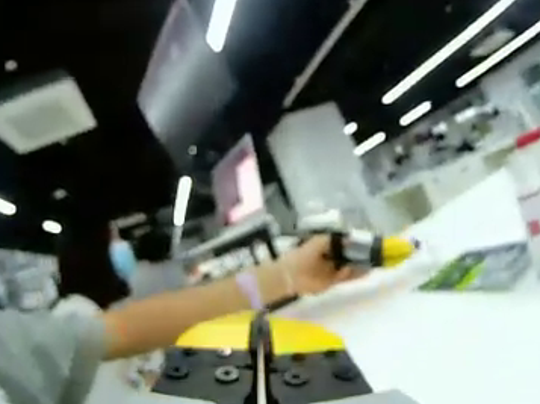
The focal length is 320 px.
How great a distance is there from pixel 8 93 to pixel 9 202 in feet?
9.403

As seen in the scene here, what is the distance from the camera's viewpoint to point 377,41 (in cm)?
377.1

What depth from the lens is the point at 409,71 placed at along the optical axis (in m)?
4.589

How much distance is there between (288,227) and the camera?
17.119 ft

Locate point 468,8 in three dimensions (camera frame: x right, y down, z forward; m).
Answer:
(2.824, -2.638, 3.268)

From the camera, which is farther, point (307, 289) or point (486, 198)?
point (486, 198)

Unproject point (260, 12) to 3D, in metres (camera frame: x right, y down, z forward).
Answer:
(-0.084, -1.858, 2.782)

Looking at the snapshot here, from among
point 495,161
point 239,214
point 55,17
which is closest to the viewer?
point 239,214

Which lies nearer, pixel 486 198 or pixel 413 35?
pixel 486 198

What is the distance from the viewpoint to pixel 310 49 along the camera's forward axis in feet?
12.141

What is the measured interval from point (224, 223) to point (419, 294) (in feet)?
2.815

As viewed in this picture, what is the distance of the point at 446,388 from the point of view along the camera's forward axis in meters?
0.167

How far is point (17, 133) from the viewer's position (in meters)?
2.315

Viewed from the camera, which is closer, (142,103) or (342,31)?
(142,103)

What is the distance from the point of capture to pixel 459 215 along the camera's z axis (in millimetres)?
662

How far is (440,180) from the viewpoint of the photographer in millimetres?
2829

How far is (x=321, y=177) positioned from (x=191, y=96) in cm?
394.9

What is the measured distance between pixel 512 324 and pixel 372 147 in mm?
5385

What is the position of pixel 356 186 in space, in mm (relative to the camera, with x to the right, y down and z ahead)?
(1131, -189, 4122)

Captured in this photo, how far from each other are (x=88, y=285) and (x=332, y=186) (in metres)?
4.287

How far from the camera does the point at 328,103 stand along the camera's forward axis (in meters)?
5.206

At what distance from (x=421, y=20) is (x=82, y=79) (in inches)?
163.19

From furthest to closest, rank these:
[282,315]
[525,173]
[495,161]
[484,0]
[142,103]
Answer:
[484,0], [495,161], [142,103], [282,315], [525,173]
